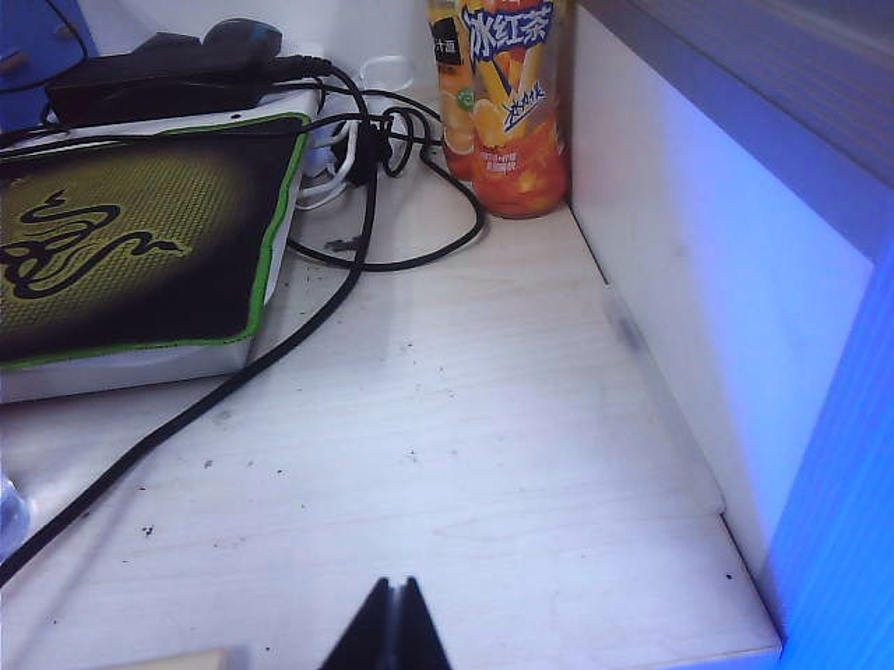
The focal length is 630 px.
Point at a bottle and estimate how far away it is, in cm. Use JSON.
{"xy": [520, 168], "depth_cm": 42.3}
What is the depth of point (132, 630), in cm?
23.2
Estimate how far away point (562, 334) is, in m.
0.340
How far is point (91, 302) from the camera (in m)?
0.290
